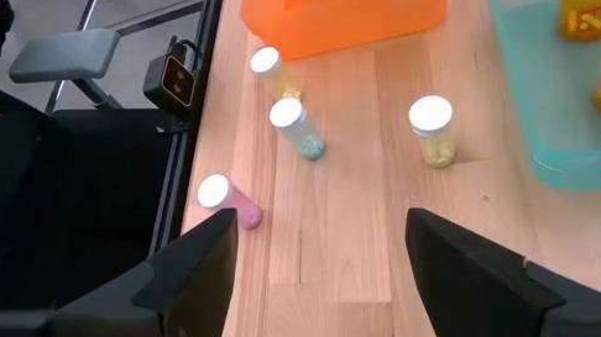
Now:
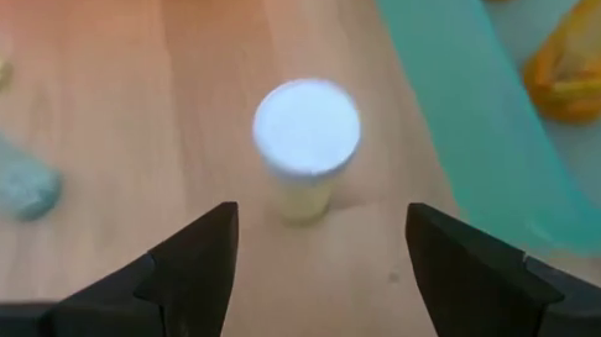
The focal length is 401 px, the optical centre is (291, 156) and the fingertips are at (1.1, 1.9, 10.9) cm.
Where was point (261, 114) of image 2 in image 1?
[412, 109]
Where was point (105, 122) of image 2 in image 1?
[345, 118]
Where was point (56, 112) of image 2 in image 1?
[323, 114]
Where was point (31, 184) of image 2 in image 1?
[314, 144]
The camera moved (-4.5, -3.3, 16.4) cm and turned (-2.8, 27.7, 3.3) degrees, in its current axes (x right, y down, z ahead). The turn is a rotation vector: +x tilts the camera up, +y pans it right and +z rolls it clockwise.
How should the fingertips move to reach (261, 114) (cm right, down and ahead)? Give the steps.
In image 1: (412, 109)
Lens distortion: small
Corrected for the turn = (412, 109) rotated by (2.8, -27.7, -3.3) degrees = (210, 89)
Disparity in x = 210 - 261 = -51 px
Pixels from centre = 210 - 291 = -81 px
Depth = (focal length · move right - pixels from centre · move ahead) / disparity = (401 · (-4.5) - (-81) · 16.4) / (-51) = (-1804.5 - (-1328.4)) / (-51) = -476.1 / (-51) = 9.3 cm
Right of the camera = (x - centre x) · depth / focal length = (261 - 291) · 9.3 / 401 = -0.7 cm
Down from the camera = (y - centre y) · depth / focal length = (114 - 156) · 9.3 / 401 = -1.0 cm
Offset = (right, down, depth) - fingertips = (-0.7, -1.0, 9.3) - (1.1, 1.9, 10.9) = (-1.8, -2.9, -1.6) cm
Would the fingertips close on that exact spot? no
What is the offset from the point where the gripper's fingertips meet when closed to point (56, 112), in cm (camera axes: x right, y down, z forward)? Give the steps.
In image 1: (323, 114)
Lens distortion: small
Corrected for the turn = (323, 114) rotated by (2.8, -27.7, -3.3) degrees = (116, 93)
Disparity in x = 116 - 56 = 60 px
Pixels from centre = 116 - 291 = -175 px
Depth = (focal length · move right - pixels from centre · move ahead) / disparity = (401 · (-4.5) - (-175) · 16.4) / 60 = (-1804.5 - (-2870)) / 60 = 1065.5 / 60 = 17.8 cm
Right of the camera = (x - centre x) · depth / focal length = (56 - 291) · 17.8 / 401 = -10.4 cm
Down from the camera = (y - centre y) · depth / focal length = (112 - 156) · 17.8 / 401 = -2.0 cm
Offset = (right, down, depth) - fingertips = (-10.4, -2.0, 17.8) - (1.1, 1.9, 10.9) = (-11.5, -3.9, 6.9) cm
Would the fingertips close on that exact spot? no
